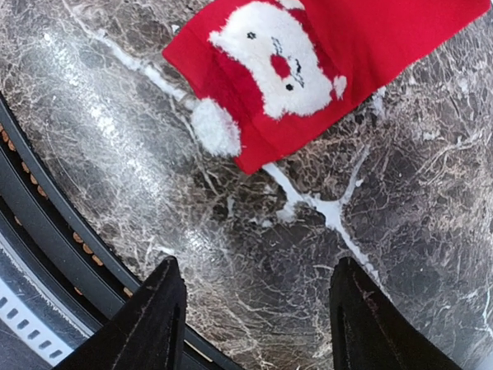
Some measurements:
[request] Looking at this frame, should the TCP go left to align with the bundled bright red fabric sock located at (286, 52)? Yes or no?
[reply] no
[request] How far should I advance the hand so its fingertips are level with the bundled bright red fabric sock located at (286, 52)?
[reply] 8.0 cm
